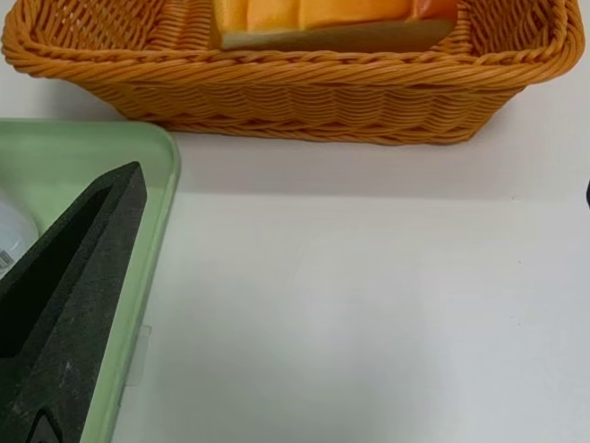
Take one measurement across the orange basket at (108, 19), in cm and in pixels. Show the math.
Actual size ~ 29.6 cm
Edges: (10, 11), (578, 11)
Size in the image = 578 - 10 = 568 px
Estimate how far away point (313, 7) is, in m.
0.274
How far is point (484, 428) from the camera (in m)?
0.259
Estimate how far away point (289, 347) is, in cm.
28.5
